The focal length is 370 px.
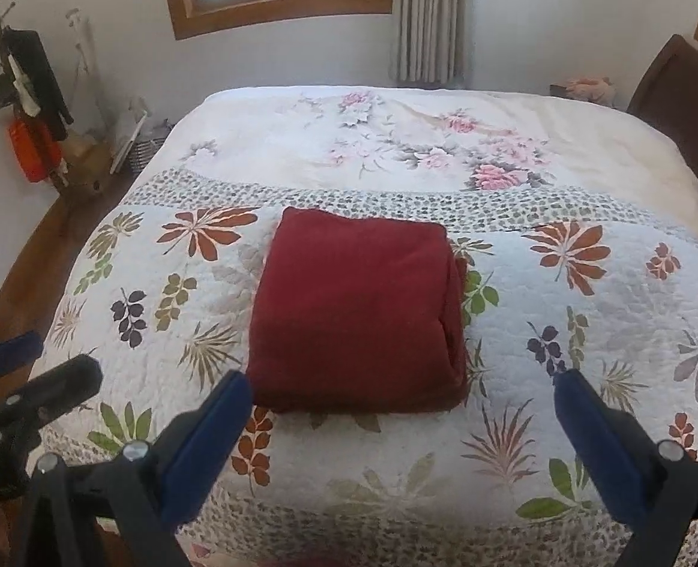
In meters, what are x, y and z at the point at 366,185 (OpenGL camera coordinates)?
(0.042, 0.258, -0.943)

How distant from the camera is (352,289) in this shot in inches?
15.64

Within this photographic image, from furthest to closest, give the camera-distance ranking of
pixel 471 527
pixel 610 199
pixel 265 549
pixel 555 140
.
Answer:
pixel 555 140 → pixel 610 199 → pixel 265 549 → pixel 471 527

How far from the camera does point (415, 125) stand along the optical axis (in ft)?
3.634

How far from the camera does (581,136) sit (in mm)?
925

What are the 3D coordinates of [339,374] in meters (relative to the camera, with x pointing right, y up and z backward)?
(-0.011, -0.089, -0.354)

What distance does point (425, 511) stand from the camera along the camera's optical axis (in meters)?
0.335

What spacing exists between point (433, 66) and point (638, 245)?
5.025ft

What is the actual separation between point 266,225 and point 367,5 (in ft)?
5.279

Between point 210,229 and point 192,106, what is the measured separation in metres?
2.006

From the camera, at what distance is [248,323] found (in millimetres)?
492

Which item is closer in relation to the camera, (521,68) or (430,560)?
(430,560)

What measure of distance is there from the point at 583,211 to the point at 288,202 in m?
0.534

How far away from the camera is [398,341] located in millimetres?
347

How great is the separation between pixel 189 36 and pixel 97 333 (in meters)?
2.045

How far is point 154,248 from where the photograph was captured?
0.542 m

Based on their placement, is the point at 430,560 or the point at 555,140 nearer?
the point at 430,560

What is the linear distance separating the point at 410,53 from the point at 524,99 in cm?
74.7

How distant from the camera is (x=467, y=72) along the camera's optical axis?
5.528 ft

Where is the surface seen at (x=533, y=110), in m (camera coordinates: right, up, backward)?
(0.628, 0.612, -1.063)

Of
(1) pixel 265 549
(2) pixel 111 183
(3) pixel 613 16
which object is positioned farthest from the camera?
(2) pixel 111 183

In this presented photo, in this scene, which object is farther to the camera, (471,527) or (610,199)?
(610,199)

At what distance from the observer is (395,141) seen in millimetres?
1072
